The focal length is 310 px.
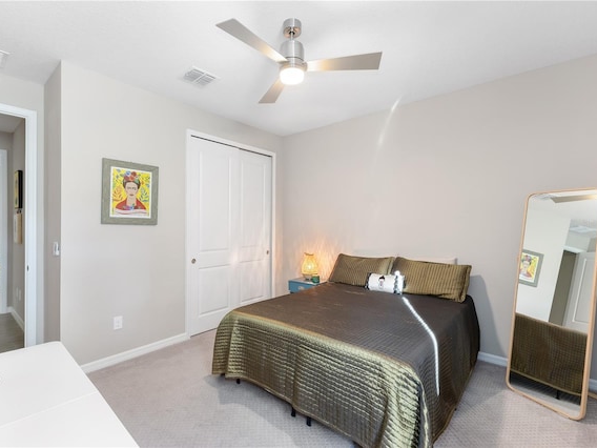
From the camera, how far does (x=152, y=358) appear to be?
9.06ft

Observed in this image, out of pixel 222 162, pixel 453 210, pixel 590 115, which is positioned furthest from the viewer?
pixel 222 162

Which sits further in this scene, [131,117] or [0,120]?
[0,120]

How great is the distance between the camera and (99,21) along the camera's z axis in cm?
188

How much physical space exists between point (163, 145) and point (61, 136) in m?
0.85

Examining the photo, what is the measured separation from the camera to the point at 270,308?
2.31 m

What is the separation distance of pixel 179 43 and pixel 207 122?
4.27ft

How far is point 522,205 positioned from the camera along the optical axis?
270cm

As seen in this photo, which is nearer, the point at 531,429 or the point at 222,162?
the point at 531,429

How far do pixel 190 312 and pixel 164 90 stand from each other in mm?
2265

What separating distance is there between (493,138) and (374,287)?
1713mm

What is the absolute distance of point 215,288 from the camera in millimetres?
3586

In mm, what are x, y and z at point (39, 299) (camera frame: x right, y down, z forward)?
(-2342, 677, 2669)

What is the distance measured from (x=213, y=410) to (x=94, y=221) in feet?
5.88

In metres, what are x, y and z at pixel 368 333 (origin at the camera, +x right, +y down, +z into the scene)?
(0.41, 0.65, 1.86)

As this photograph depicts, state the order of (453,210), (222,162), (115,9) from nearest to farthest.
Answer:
1. (115,9)
2. (453,210)
3. (222,162)

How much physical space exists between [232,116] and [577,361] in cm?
367

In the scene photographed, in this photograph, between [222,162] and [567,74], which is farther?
[222,162]

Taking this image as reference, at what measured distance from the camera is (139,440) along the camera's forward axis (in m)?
1.71

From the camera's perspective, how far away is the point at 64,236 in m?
2.37

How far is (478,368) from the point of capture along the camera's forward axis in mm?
2730

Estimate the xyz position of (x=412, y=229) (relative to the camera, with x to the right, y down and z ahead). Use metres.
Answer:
(1.18, 0.06, 3.28)

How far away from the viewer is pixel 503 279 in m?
2.79
